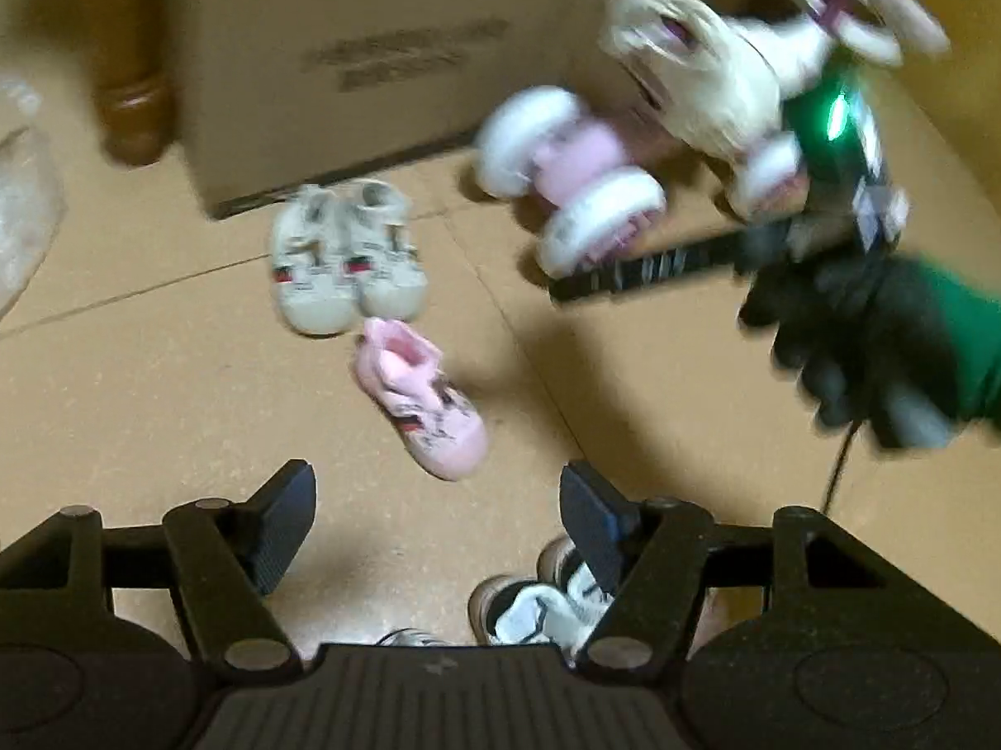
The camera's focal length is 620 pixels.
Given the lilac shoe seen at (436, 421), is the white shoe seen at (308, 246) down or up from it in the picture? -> up
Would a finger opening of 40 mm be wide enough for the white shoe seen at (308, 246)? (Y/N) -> N
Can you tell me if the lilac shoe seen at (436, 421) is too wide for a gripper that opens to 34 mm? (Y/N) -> Y
